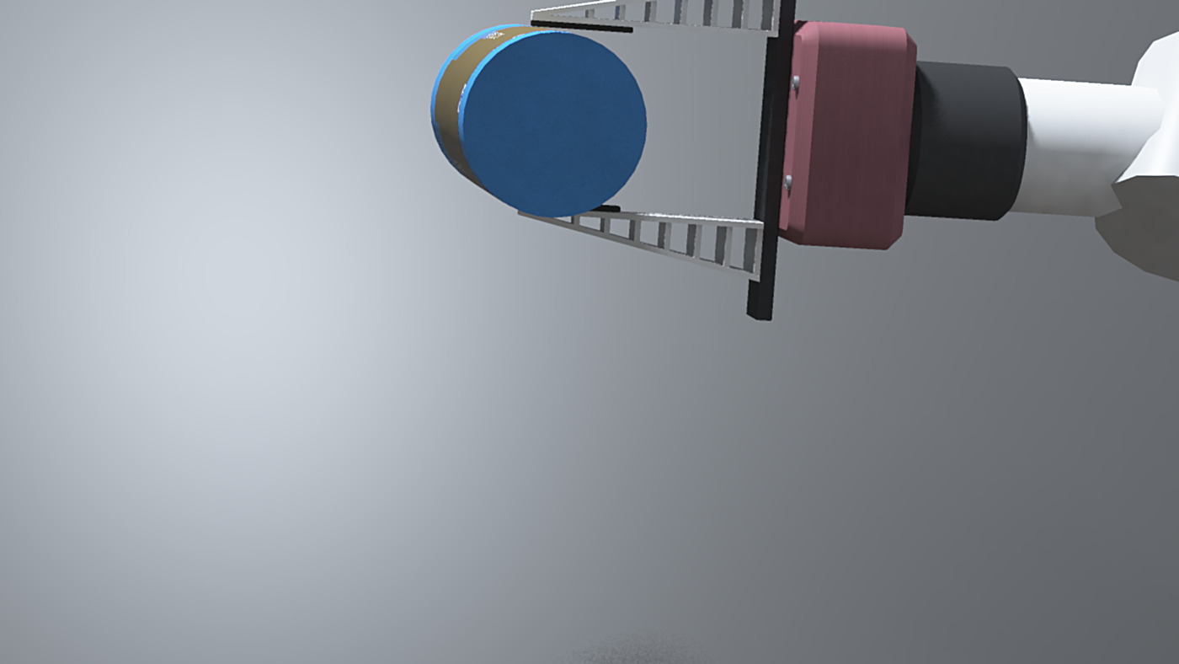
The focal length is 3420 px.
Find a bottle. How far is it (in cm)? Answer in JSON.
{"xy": [539, 119], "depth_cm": 109.3}
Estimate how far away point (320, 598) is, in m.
1.346
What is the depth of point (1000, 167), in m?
1.172
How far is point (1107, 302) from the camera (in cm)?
143.1
